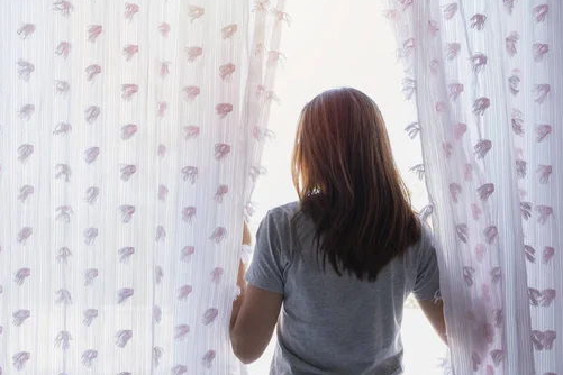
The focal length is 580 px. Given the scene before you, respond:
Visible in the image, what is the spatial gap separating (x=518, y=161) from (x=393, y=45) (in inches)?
14.8

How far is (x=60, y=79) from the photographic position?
1304 millimetres

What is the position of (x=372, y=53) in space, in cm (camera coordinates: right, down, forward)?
(25, -36, 159)

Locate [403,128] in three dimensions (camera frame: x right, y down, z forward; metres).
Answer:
(0.27, -0.13, 1.30)

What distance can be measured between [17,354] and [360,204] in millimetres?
840

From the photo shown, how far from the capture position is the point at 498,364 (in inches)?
49.9

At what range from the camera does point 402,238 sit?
1.14m

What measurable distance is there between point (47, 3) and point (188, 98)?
0.39m

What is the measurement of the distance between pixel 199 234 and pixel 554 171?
2.59ft

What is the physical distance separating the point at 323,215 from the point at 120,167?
0.48 m

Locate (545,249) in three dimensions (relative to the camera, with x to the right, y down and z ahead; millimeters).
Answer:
(577, 136, 1290)

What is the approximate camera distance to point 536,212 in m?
1.30

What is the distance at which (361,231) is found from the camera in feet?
3.59

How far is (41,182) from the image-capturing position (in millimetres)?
1299

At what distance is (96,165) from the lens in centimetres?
129

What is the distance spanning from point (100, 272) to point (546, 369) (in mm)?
1006

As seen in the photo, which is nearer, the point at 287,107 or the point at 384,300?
the point at 384,300

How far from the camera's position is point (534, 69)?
1.30 metres

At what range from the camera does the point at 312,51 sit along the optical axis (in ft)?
5.17
